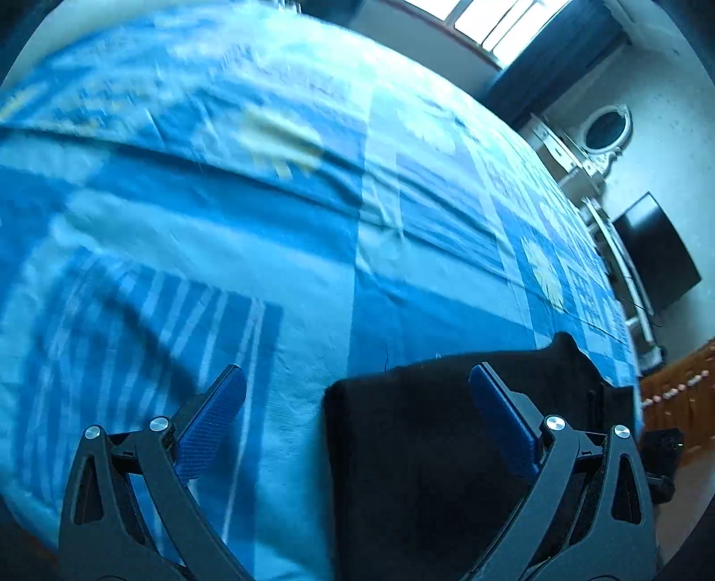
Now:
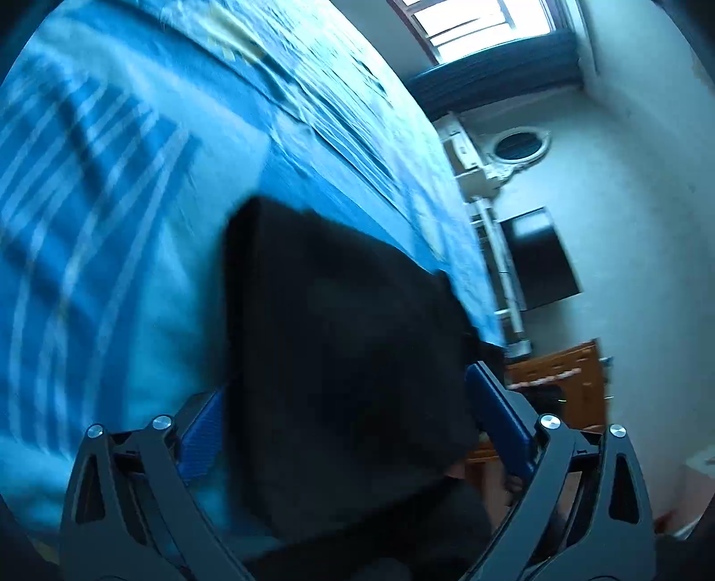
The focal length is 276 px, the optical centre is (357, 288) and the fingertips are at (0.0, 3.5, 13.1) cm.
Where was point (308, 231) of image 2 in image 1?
[402, 388]
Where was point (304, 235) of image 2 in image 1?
[398, 394]
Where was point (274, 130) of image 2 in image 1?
[358, 255]
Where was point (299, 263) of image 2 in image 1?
[397, 425]
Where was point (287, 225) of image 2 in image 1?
[377, 395]
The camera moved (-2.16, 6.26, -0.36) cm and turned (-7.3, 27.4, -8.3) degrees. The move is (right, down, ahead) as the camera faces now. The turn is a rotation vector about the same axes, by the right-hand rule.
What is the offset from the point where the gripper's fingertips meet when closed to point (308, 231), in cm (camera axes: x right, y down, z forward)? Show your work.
Same point in image 1: (402, 388)
Lens distortion: small
Corrected for the turn = (402, 388) rotated by (7.3, -27.4, 8.3) degrees = (255, 349)
Parallax in y = 349 - 231 = 118 px
Pixels from centre = 349 - 288 = 61 px
Depth = (focal length × move down - pixels from centre × move ahead) / parallax = (276 × 6.26 - 61 × (-0.36)) / 118 = (1727.76 - (-21.96)) / 118 = 1749.72 / 118 = 14.8 cm
Right of the camera = (x - centre x) × depth / focal length = (308 - 357) × 14.8 / 276 = -2.6 cm
Down from the camera = (y - centre y) × depth / focal length = (231 - 288) × 14.8 / 276 = -3.1 cm
From the fingertips = (right, down, depth) - fingertips = (-2.6, -3.1, 14.8) - (0.0, 3.5, 13.1) = (-2.6, -6.6, 1.7) cm
Between the fingers? no
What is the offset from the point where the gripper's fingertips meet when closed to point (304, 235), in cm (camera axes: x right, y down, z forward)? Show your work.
Same point in image 1: (398, 394)
Lens distortion: small
Corrected for the turn = (398, 394) rotated by (7.3, -27.4, 8.3) degrees = (250, 355)
Parallax in y = 355 - 235 = 120 px
Pixels from centre = 355 - 288 = 67 px
Depth = (focal length × move down - pixels from centre × move ahead) / parallax = (276 × 6.26 - 67 × (-0.36)) / 120 = (1727.76 - (-24.12)) / 120 = 1751.88 / 120 = 14.6 cm
Right of the camera = (x - centre x) × depth / focal length = (304 - 357) × 14.6 / 276 = -2.8 cm
Down from the camera = (y - centre y) × depth / focal length = (235 - 288) × 14.6 / 276 = -2.8 cm
From the fingertips = (right, down, depth) - fingertips = (-2.8, -2.8, 14.6) - (0.0, 3.5, 13.1) = (-2.8, -6.3, 1.5) cm
Between the fingers? no
